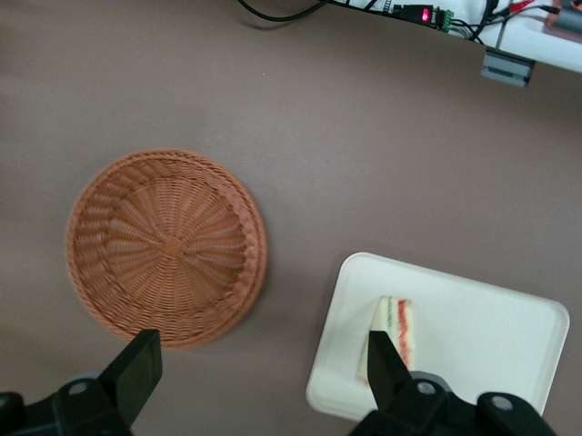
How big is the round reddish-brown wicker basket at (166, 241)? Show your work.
Real size: about 29.0 cm
Edge pixels: (66, 248), (266, 248)
Apparent size = 266 - 66 = 200 px
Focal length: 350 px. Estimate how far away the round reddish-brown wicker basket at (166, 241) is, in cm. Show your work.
Depth = focal length * real size / apparent size = 350 * 29.0 / 200 = 50.8 cm
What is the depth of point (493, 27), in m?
0.551
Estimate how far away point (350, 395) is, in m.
0.569
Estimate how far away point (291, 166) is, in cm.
55.7
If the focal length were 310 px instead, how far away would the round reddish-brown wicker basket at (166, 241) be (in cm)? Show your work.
Depth = focal length * real size / apparent size = 310 * 29.0 / 200 = 45.0 cm
